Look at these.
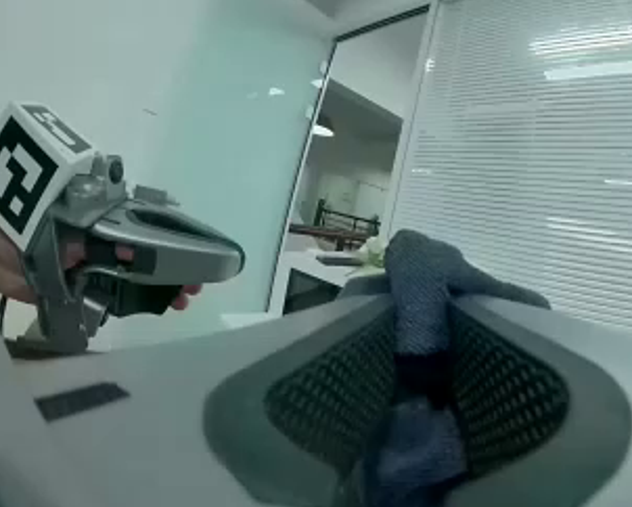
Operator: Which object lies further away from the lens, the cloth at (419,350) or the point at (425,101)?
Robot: the point at (425,101)
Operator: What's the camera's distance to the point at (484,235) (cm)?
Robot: approximately 100 centimetres
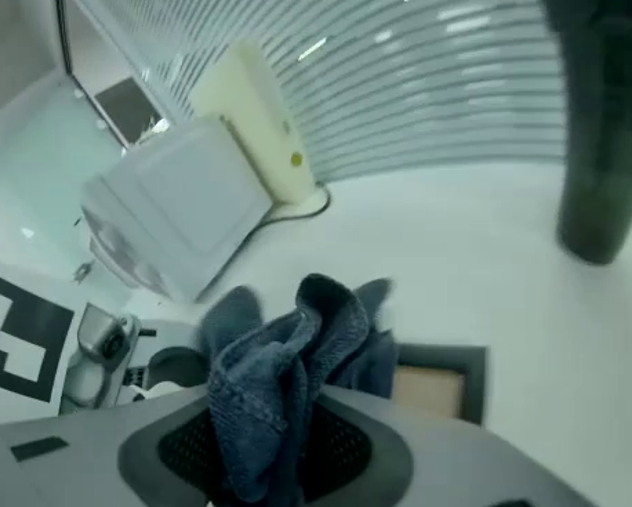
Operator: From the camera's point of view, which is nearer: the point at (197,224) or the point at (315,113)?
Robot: the point at (197,224)
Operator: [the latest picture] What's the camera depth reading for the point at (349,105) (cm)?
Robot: approximately 35 centimetres
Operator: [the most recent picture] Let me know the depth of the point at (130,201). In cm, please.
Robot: approximately 22 centimetres
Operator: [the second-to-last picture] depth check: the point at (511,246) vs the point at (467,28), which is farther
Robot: the point at (467,28)
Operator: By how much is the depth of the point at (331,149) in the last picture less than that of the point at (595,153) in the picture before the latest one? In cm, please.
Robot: 24 centimetres
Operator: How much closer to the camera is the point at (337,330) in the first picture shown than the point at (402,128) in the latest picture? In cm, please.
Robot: 24 centimetres
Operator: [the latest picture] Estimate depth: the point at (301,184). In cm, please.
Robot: approximately 44 centimetres
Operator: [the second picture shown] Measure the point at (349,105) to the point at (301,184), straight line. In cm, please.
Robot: approximately 18 centimetres
